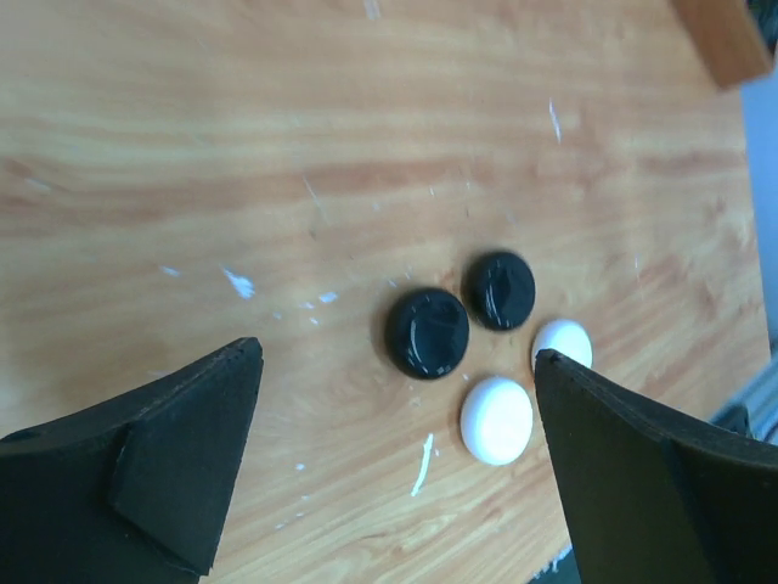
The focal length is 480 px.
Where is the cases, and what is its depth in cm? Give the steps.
Location: (427, 332)
Endpoints: (426, 287), (426, 378)
Size in the image = 378 - 287 = 91 px
True size ≈ 4.6 cm
Distance from the camera = focal length · true size / size in the image = 480 · 4.6 / 91 = 24.3 cm
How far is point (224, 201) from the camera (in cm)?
19.9
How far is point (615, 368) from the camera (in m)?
0.373
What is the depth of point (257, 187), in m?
0.207
